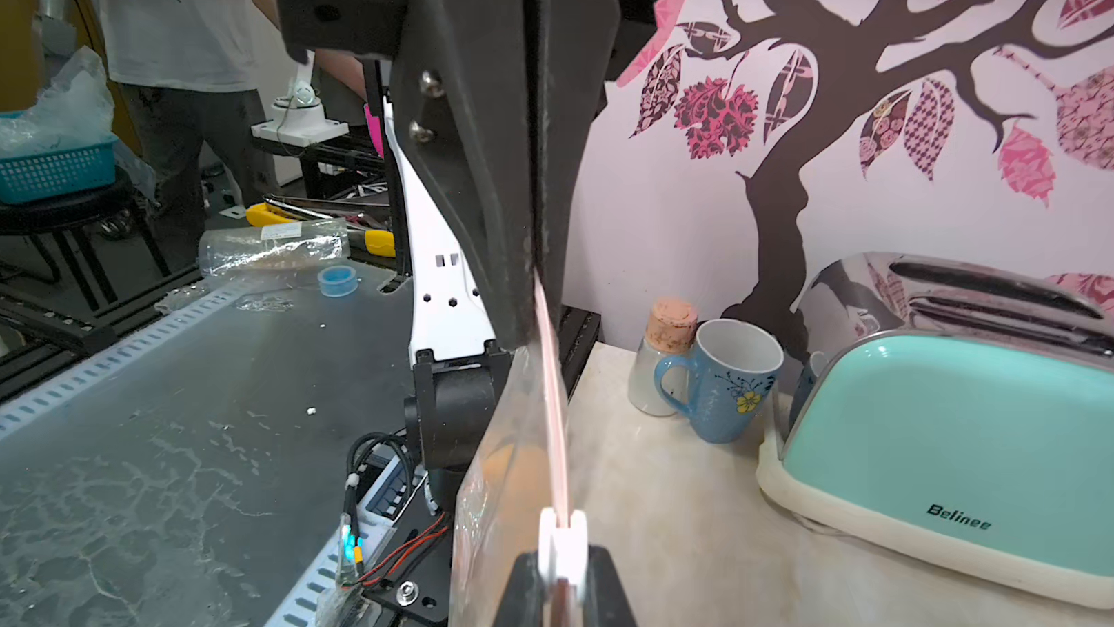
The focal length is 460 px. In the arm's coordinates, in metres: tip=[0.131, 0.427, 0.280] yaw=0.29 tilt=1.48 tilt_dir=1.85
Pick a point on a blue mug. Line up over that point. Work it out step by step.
Blue mug: at (735, 360)
Where the gripper would land: (567, 579)
Offset right in the image ≈ 0.189 m
Offset up in the image ≈ 0.320 m
Image right, in the arm's axes = (cos(yaw), sin(yaw)) = (cos(0.29), sin(0.29)) = (0.958, 0.286)
Image up, in the arm's axes = (-sin(yaw), cos(yaw)) = (-0.286, 0.958)
Move = offset right · image right + offset up · image up = 0.189 · (0.958, 0.286) + 0.320 · (-0.286, 0.958) = (0.090, 0.361) m
Target = tip + move = (0.131, 0.427) + (0.090, 0.361) = (0.221, 0.788) m
Length of the move = √(0.090² + 0.361²) = 0.372 m
Lined up before the move (within 0.02 m)? 0.372 ≥ 0.02, so no
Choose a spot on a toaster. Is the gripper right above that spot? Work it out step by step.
Toaster: at (983, 432)
Where the gripper would land: (567, 579)
Offset right in the image ≈ 0.314 m
Offset up in the image ≈ 0.190 m
Image right, in the arm's axes = (cos(yaw), sin(yaw)) = (cos(0.29), sin(0.29)) = (0.958, 0.286)
Image up, in the arm's axes = (-sin(yaw), cos(yaw)) = (-0.286, 0.958)
Move = offset right · image right + offset up · image up = 0.314 · (0.958, 0.286) + 0.190 · (-0.286, 0.958) = (0.246, 0.272) m
Target = tip + move = (0.131, 0.427) + (0.246, 0.272) = (0.377, 0.699) m
Length of the move = √(0.246² + 0.272²) = 0.367 m
Lined up (within 0.02 m)? 0.367 ≥ 0.02, so no
